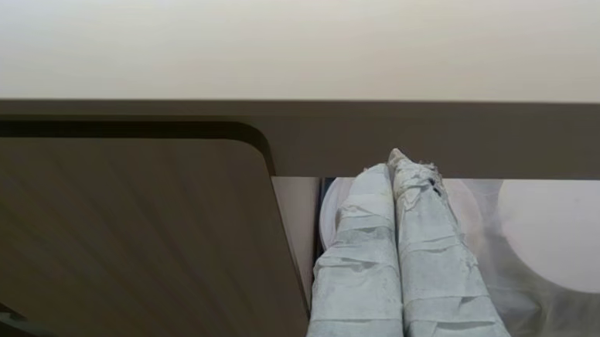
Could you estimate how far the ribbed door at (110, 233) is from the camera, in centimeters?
48.0 cm
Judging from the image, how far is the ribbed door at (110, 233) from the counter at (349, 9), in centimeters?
30.0 cm
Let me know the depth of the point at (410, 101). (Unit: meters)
0.305 m
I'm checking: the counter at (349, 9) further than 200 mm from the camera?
yes
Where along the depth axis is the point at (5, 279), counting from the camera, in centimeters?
59.9 cm
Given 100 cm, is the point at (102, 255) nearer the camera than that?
yes
